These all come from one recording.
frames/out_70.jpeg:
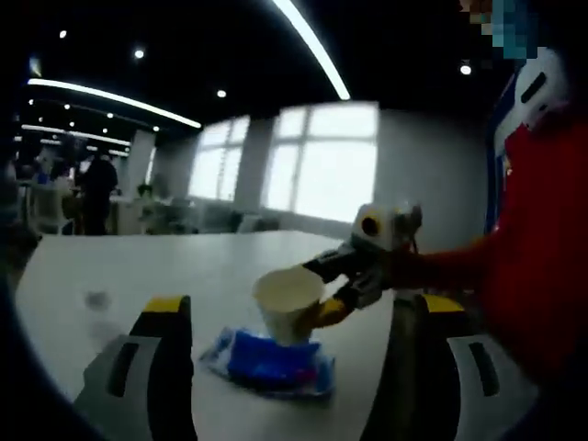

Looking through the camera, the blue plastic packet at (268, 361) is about 0.23 meters away.
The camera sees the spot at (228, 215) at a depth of 2.72 meters.
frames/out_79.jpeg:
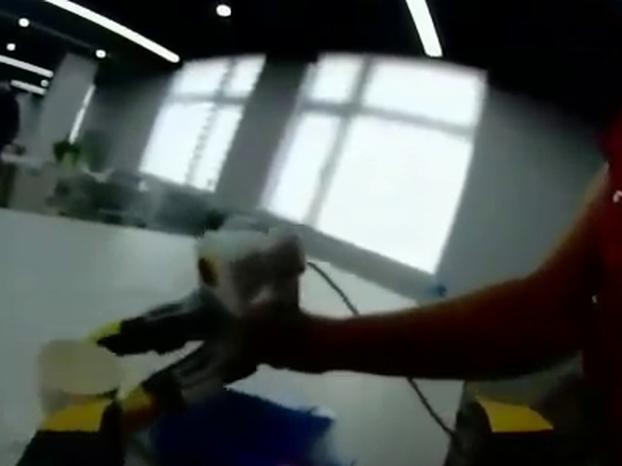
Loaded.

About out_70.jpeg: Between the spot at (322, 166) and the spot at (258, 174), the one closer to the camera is the spot at (322, 166).
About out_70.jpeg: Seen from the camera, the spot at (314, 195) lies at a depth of 2.76 meters.
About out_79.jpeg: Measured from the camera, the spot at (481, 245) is 2.21 meters away.
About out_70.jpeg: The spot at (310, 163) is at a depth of 2.81 meters.
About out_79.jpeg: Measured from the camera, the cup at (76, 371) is 0.18 meters away.
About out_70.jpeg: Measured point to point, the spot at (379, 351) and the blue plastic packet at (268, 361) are 0.25 meters apart.
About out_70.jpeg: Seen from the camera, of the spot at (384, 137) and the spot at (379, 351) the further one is the spot at (384, 137).
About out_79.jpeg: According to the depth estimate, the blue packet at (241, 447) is 0.22 meters from the camera.
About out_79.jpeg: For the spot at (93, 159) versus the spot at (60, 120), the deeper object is the spot at (93, 159).
